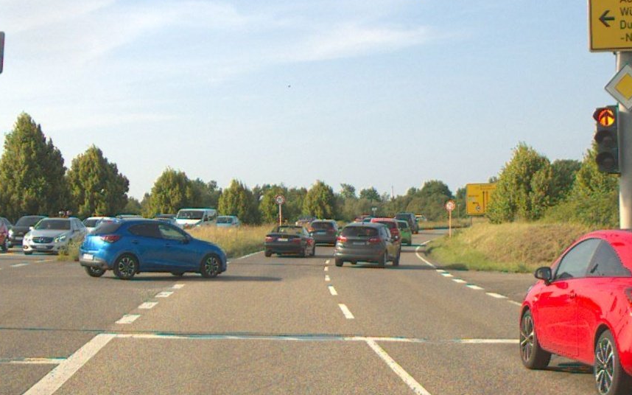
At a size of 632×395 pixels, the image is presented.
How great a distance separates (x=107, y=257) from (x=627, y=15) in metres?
13.8

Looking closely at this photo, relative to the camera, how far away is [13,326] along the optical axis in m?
16.6

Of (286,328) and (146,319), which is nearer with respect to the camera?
(286,328)

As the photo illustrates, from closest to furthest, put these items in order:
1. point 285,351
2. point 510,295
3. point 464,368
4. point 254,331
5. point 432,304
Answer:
point 464,368
point 285,351
point 254,331
point 432,304
point 510,295

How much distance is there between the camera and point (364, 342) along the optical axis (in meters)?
15.3

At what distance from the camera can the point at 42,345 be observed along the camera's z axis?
562 inches

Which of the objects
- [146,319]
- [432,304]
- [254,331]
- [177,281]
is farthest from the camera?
[177,281]

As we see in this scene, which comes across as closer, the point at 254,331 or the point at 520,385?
the point at 520,385

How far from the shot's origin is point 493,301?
23800mm

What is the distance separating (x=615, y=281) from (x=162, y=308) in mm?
11214

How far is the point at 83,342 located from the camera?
1469 cm

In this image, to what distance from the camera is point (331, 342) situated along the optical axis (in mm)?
15314

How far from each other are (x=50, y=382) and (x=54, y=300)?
11.0 meters

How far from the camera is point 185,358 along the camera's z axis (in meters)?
13.3

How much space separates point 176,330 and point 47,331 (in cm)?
178

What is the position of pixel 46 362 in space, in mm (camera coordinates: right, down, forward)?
(-2910, 1697, 12661)

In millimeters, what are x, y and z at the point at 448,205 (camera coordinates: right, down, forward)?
(8481, 473, 77024)

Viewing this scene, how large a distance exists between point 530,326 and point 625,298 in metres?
2.86

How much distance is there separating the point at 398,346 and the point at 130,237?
15.8 m

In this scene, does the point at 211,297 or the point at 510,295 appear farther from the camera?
the point at 510,295

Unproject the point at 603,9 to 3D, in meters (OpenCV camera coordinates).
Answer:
(5.12, -3.19, 21.66)

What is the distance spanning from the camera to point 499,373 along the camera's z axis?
12.7 meters

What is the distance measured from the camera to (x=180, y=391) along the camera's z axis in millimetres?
10656
